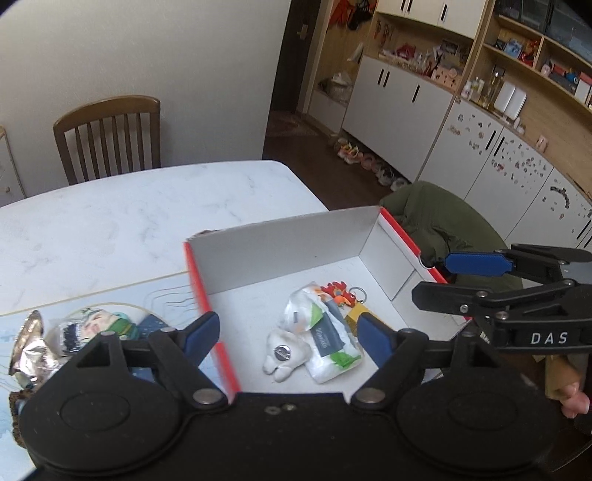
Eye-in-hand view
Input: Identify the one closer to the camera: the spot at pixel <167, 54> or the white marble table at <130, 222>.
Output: The white marble table at <130, 222> is closer.
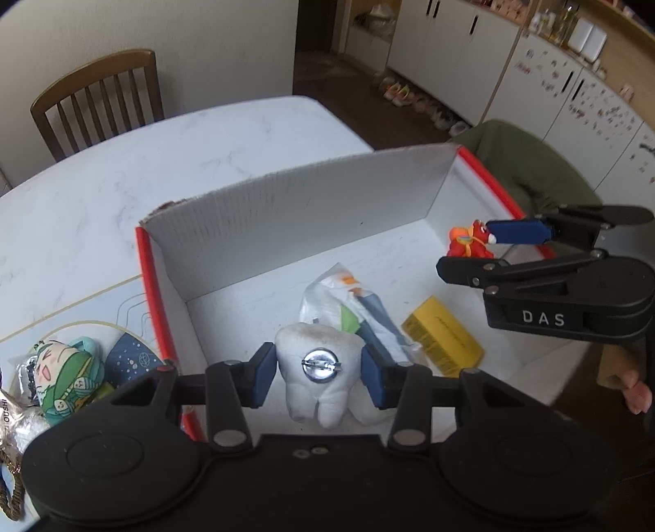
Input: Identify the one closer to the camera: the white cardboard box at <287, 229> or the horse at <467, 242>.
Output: The horse is closer.
